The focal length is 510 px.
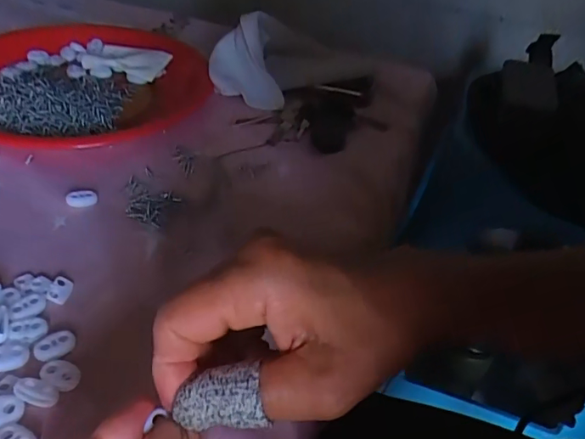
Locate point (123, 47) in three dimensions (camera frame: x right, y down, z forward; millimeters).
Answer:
(-183, -187, 550)

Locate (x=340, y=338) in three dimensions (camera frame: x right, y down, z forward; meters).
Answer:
(0.018, 0.046, 0.195)

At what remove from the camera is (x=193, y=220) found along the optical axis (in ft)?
1.25

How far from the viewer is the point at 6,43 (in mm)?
522

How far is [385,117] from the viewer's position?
0.54 metres

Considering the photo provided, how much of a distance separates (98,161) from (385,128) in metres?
0.28

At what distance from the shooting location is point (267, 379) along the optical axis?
19.4 centimetres

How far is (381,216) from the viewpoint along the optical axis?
0.42 m

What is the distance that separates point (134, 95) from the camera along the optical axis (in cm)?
50.8

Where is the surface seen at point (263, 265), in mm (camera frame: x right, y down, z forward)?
(-11, 17, 192)

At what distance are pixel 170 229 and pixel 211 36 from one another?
1.518 feet

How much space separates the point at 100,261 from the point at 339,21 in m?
0.88

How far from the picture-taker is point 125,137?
1.394 ft

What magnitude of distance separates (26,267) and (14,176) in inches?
4.02

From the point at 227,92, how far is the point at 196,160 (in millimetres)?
108

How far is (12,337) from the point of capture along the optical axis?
11.11 inches

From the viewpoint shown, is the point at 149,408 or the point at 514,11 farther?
the point at 514,11

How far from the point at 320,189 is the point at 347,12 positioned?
78.3 cm

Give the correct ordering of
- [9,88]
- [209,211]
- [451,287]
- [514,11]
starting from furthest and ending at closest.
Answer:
1. [514,11]
2. [9,88]
3. [209,211]
4. [451,287]

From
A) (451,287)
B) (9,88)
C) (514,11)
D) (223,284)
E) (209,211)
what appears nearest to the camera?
(223,284)

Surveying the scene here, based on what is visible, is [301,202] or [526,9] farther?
[526,9]

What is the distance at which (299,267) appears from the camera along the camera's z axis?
19.7cm
